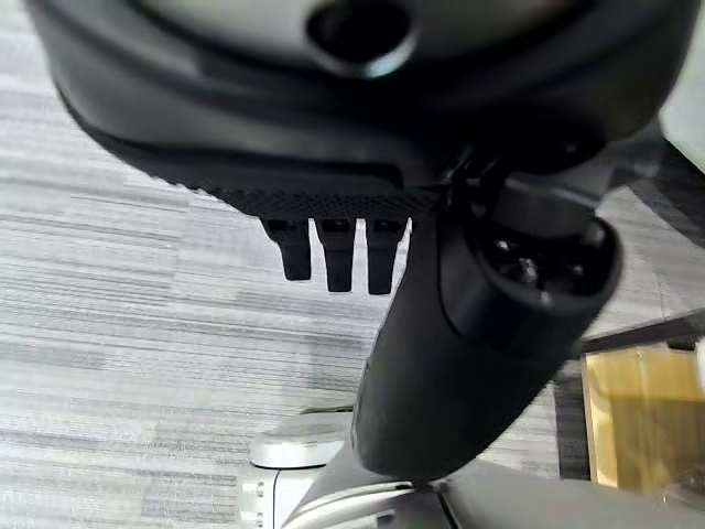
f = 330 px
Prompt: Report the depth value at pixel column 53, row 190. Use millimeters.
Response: Looks like 534 millimeters.

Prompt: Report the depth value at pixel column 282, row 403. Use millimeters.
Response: Looks like 502 millimeters.

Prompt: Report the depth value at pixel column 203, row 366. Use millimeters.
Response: Looks like 504 millimeters.

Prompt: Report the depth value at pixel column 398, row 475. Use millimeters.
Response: Looks like 87 millimeters.

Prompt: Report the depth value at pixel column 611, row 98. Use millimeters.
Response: Looks like 45 millimeters.

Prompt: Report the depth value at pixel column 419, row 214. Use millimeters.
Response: Looks like 71 millimeters.

